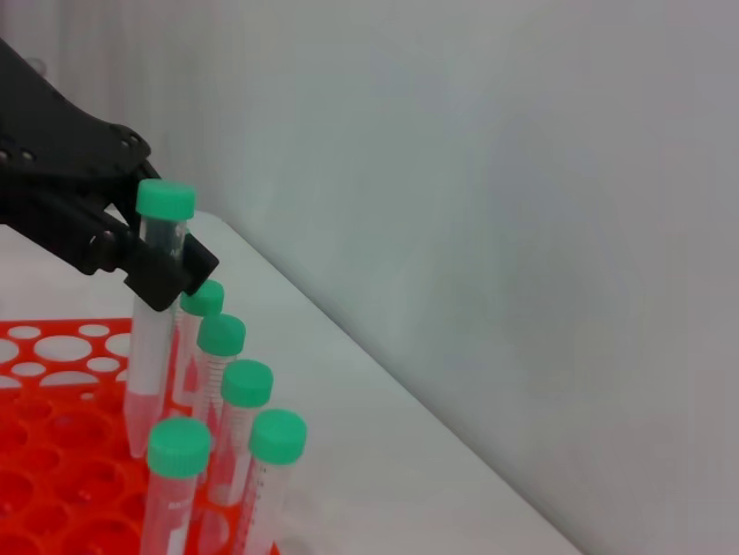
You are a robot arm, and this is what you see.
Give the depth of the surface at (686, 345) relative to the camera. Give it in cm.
Roughly 35.6 cm from the viewpoint.

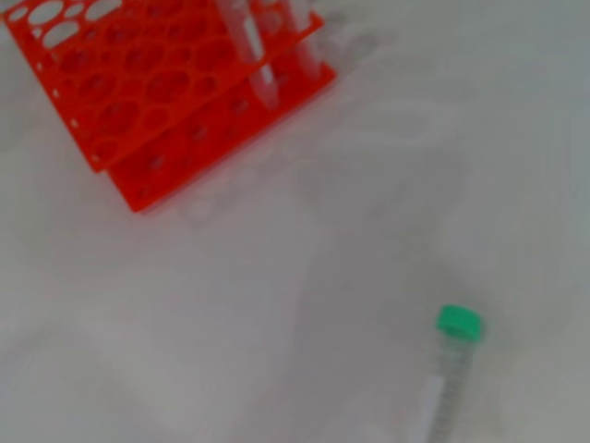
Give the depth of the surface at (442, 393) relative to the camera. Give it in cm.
Roughly 28.7 cm from the viewpoint.

